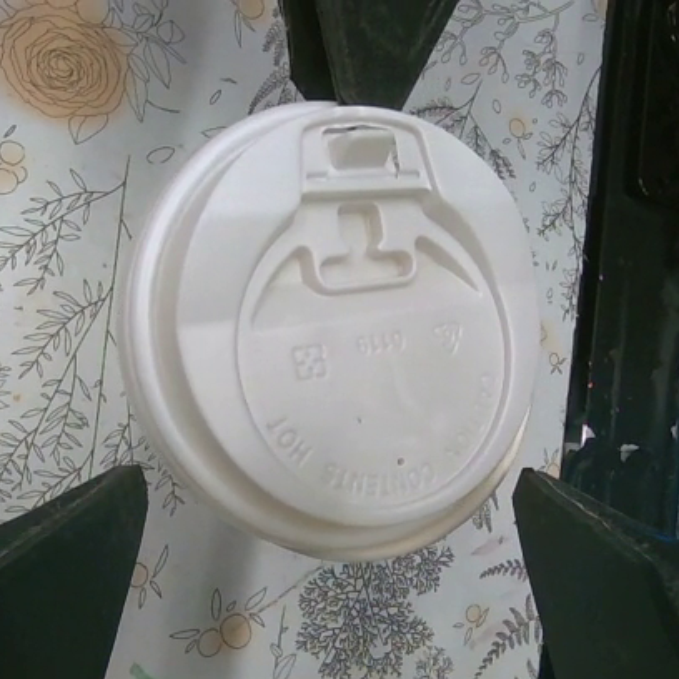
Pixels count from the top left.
- camera depth of the white lid at (328, 341) (m): 0.119
